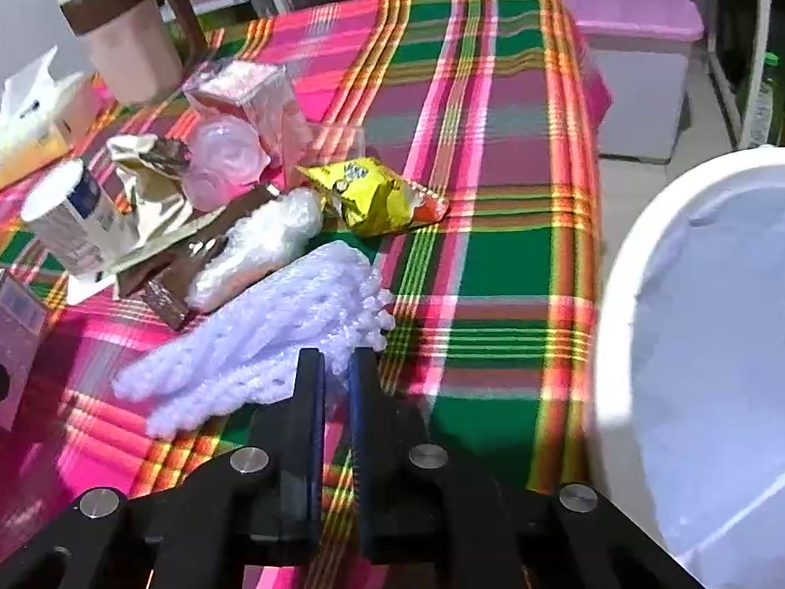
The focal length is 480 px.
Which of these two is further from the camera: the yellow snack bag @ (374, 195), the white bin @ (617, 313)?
The yellow snack bag.

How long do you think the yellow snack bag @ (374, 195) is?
About 2.3 inches.

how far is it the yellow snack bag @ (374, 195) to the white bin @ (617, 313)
About 4.1 inches.

